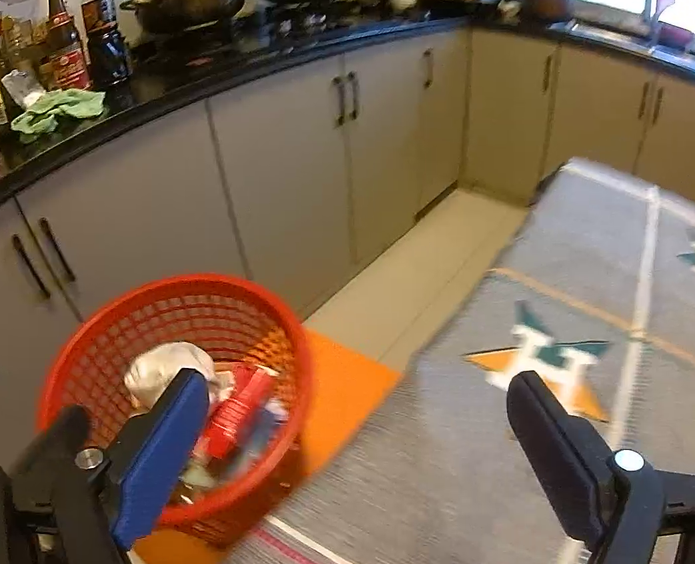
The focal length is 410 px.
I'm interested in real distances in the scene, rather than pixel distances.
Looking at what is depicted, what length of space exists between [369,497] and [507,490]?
0.073 metres

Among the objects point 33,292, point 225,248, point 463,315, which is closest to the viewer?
point 463,315

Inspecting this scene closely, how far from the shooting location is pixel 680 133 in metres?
0.973

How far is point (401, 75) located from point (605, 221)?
0.933 metres

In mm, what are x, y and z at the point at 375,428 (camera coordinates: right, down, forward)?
(15, 82, 219)

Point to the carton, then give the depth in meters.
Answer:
[239,413], 0.242 meters

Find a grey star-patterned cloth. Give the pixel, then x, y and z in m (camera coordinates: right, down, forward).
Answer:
(632, 400), at (0.185, 0.081, 0.213)

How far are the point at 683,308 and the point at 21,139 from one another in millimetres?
935

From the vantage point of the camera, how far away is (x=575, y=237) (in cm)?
33.9

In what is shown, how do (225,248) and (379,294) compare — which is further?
(379,294)

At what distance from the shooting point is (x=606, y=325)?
0.260 m

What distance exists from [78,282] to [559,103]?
154.0 centimetres

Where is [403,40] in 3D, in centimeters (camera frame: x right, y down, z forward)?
(16.0, -70.2, 103.5)

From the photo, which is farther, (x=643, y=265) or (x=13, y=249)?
(x=13, y=249)

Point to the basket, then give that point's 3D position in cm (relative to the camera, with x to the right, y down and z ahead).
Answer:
[99, 353], at (-20.6, 6.2, 29.1)

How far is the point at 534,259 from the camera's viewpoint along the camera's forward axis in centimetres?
31.7

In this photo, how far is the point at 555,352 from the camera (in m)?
0.248

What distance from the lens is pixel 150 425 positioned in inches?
3.29

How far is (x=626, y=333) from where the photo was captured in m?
0.253

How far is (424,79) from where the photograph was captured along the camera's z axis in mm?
1199
